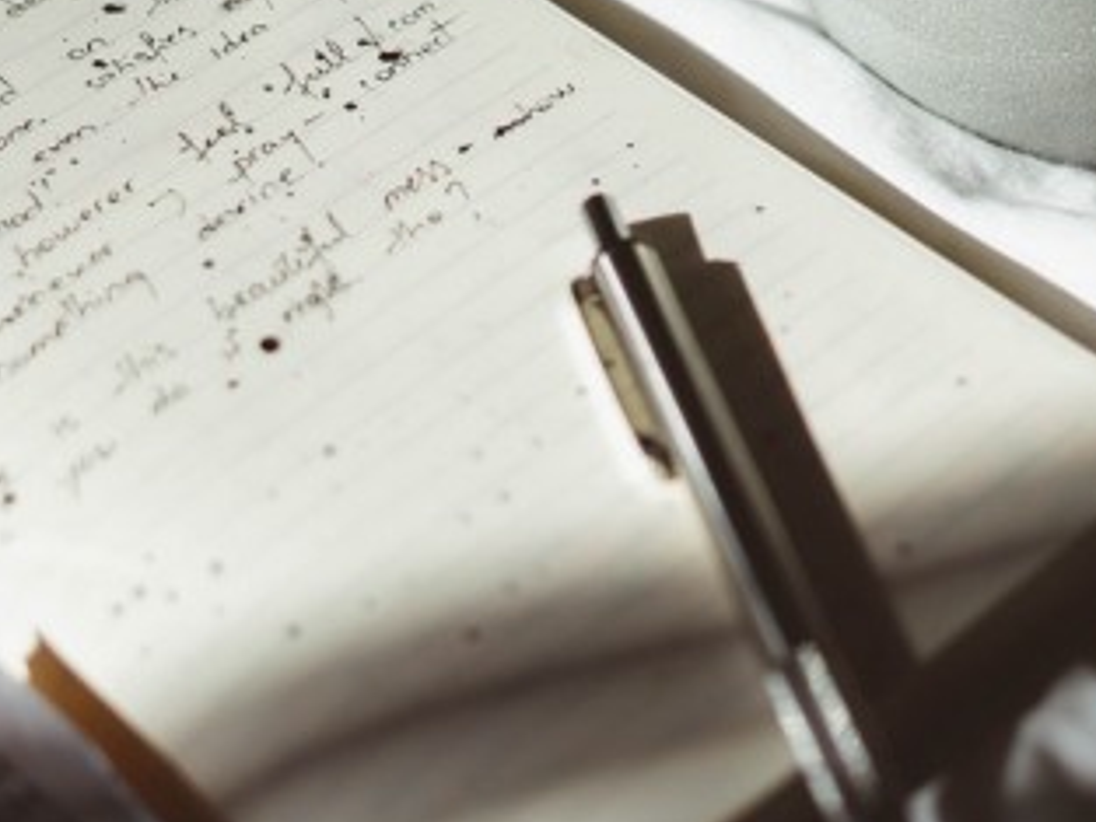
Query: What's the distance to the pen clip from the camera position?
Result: 41.7 centimetres
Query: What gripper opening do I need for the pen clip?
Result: 0.4 centimetres
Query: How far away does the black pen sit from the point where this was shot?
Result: 38.8 centimetres
